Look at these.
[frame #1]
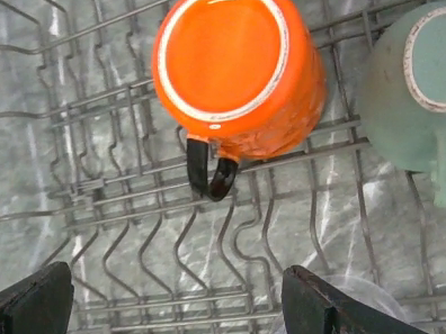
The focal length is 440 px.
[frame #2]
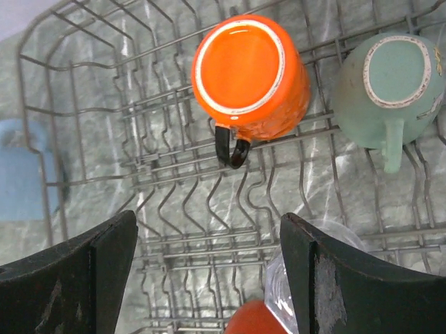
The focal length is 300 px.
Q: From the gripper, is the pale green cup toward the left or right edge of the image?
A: right
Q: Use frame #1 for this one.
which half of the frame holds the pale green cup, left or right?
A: right
